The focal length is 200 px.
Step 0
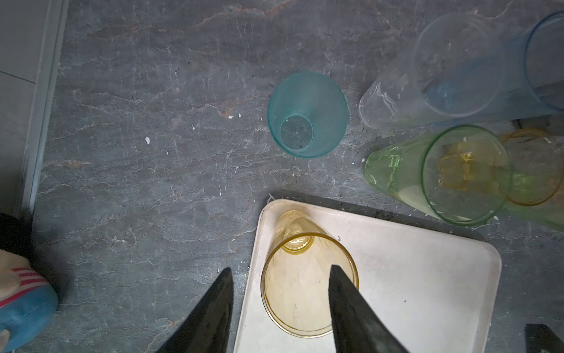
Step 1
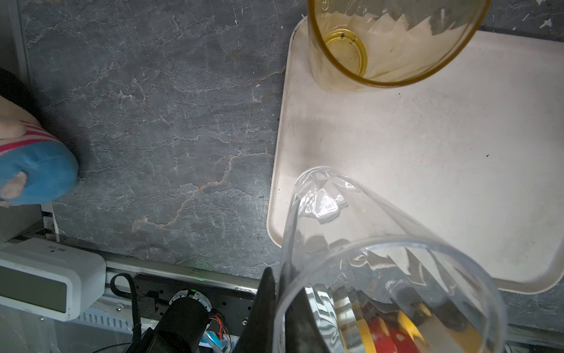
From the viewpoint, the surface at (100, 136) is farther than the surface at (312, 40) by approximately 0.167 meters.
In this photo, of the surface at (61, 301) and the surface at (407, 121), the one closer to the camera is the surface at (407, 121).
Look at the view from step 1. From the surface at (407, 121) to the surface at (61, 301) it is 0.515 meters.
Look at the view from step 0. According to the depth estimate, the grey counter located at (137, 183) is 0.302 meters from the camera.
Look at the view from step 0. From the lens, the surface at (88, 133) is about 0.299 meters away.
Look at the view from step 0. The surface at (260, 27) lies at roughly 0.302 meters from the camera.
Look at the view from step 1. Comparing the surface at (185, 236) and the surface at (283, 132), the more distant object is the surface at (185, 236).
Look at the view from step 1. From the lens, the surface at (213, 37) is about 0.233 meters away.
